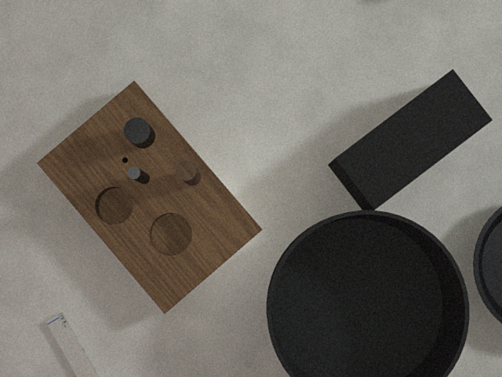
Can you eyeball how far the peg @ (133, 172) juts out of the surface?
5.3 centimeters
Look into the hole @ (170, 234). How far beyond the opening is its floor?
1.3 centimeters
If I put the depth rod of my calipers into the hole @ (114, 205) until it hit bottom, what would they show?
1.5 centimeters
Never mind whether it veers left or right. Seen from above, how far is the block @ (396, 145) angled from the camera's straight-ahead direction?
52 degrees
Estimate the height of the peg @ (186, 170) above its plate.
5.6 centimeters
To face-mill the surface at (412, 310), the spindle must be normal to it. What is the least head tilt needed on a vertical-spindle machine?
0 degrees
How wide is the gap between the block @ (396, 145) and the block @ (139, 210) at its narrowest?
7.0 centimeters
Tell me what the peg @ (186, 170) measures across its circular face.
1.3 centimeters
